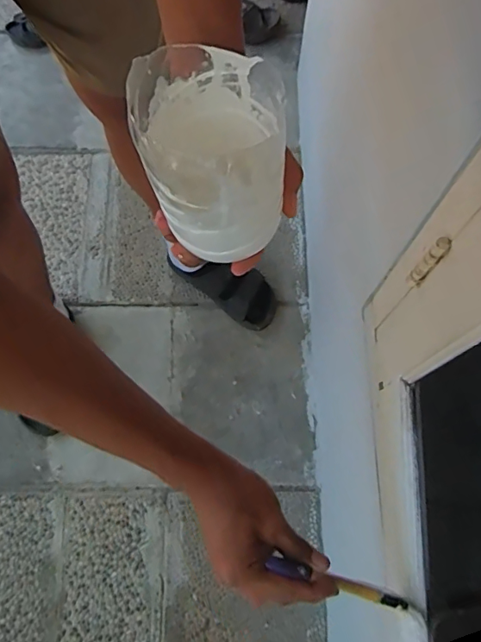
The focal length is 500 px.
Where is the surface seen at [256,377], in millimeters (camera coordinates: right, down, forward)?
(35, 124, 1088)

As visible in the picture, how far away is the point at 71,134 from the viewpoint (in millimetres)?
1276

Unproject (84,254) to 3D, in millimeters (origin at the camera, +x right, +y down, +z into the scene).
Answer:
(-367, -158, 1170)

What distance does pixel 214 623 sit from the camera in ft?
3.07

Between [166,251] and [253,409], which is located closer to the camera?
[253,409]

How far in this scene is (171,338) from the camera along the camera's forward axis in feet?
3.65

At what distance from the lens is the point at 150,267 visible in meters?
1.17

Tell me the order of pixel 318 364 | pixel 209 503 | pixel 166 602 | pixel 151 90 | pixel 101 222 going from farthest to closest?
pixel 101 222, pixel 318 364, pixel 166 602, pixel 209 503, pixel 151 90

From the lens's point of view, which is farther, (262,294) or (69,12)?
(262,294)

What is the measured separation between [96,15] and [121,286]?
0.68m

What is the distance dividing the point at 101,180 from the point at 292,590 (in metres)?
1.09

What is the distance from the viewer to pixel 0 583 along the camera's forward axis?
0.96 m

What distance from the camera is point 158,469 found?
394 millimetres

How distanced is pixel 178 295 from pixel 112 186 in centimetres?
34.0

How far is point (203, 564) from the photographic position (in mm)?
970

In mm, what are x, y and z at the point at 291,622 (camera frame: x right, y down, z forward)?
(96, 565, 930)

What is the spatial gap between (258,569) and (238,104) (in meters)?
0.34

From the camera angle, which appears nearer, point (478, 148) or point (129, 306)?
point (478, 148)

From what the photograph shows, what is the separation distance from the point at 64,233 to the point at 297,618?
3.175ft

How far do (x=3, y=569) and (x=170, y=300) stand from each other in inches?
25.02

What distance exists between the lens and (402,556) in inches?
18.93

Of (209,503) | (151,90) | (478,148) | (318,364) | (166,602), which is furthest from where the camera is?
(318,364)

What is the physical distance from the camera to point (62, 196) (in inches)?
48.32
